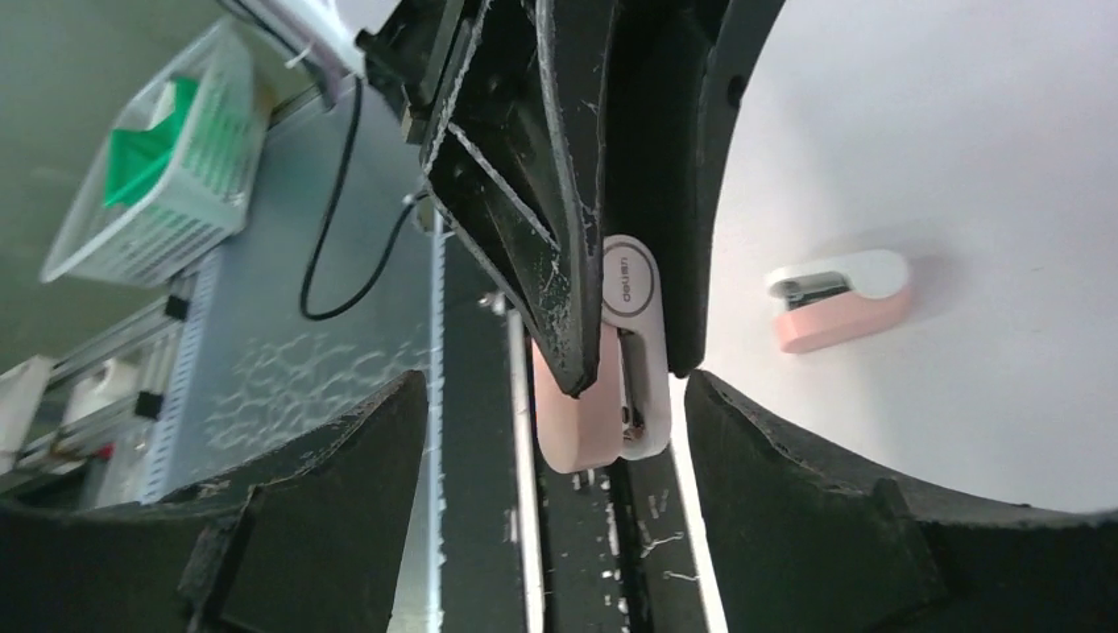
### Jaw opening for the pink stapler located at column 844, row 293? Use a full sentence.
Width-wise, the pink stapler located at column 844, row 293 comes in at 0.041 m.

